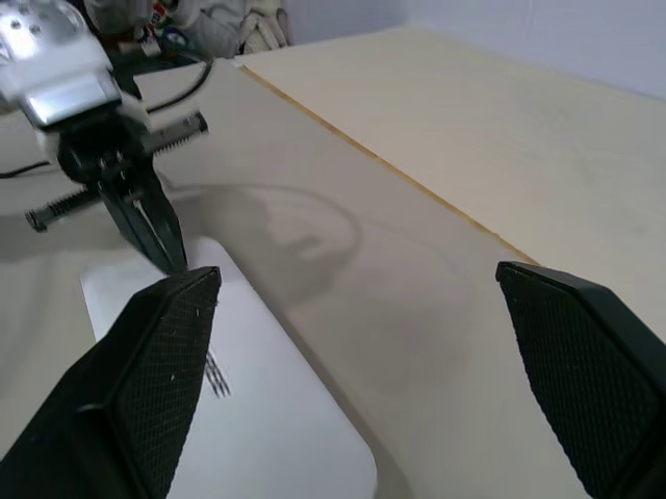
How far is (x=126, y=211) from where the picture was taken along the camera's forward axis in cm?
23.4

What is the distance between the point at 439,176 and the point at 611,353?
35.5cm

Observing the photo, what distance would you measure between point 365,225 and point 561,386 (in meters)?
0.27

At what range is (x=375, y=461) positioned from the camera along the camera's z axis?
0.19m

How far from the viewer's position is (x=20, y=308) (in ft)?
0.90

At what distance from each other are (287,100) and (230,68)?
14.8cm

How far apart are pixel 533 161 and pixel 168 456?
0.45 m

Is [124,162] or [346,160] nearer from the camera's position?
[124,162]

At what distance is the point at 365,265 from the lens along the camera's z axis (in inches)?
11.59

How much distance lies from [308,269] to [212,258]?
70mm

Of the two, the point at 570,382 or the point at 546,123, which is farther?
the point at 546,123

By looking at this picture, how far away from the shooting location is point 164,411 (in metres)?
0.07

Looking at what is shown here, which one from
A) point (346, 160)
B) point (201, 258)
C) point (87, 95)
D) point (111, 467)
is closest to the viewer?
point (111, 467)

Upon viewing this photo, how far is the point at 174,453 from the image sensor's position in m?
0.07

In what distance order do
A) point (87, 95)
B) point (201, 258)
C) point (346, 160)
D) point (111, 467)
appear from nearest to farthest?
point (111, 467), point (87, 95), point (201, 258), point (346, 160)

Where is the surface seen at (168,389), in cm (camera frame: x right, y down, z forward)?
(-2.7, 2.4, 7.0)

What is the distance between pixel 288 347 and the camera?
237 millimetres

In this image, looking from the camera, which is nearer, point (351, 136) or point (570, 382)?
point (570, 382)

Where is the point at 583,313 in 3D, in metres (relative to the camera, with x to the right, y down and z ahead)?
(0.045, 0.011, 0.068)

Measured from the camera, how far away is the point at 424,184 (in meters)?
0.39

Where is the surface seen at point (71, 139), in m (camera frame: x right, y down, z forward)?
(-0.136, -0.059, 0.215)

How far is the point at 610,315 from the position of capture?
6.6cm
